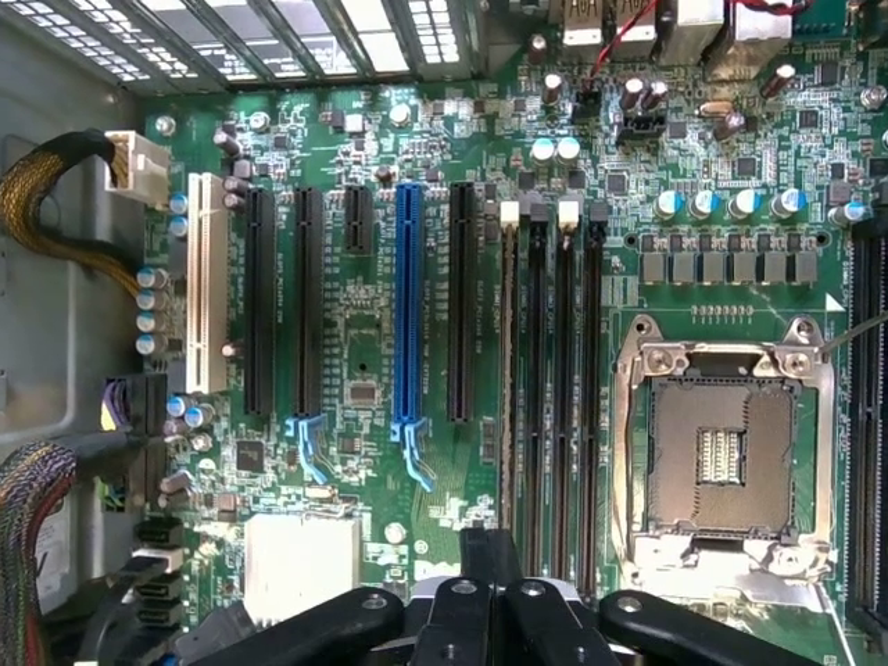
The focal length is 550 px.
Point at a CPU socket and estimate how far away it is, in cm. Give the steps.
Pixel: (720, 457)
Opposite edges: (721, 592), (725, 343)
Size in the image = sqrt((725 - 721)^2 + (592 - 343)^2) = 249 px
Physical size: about 8.9 cm
Distance = focal length * physical size / size in the image = 550 * 8.9 / 249 = 19.7 cm
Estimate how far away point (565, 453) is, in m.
0.206
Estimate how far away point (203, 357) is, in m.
0.212
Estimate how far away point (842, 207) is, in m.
0.189
